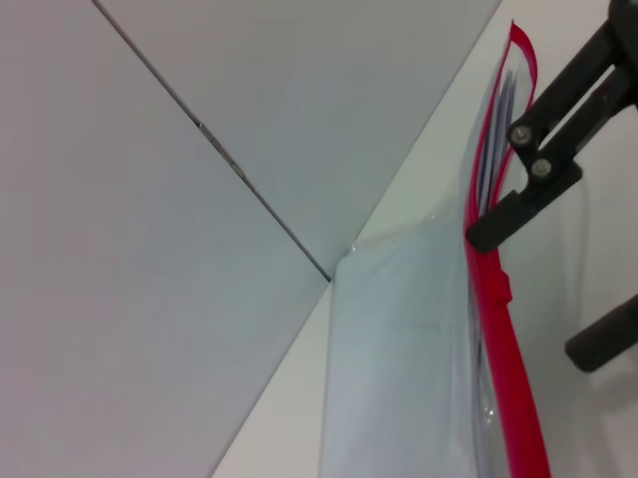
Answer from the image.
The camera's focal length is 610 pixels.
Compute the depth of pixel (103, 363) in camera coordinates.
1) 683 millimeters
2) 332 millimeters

2)

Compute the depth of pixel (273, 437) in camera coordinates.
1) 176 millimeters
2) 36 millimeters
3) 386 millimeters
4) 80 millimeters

3)

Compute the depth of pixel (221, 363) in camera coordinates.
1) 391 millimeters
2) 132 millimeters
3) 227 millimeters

1)

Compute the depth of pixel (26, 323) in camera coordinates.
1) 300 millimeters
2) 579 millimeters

1)

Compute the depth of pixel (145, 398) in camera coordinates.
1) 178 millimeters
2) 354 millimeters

2)

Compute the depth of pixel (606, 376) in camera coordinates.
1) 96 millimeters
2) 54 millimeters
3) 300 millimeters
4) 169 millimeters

3)

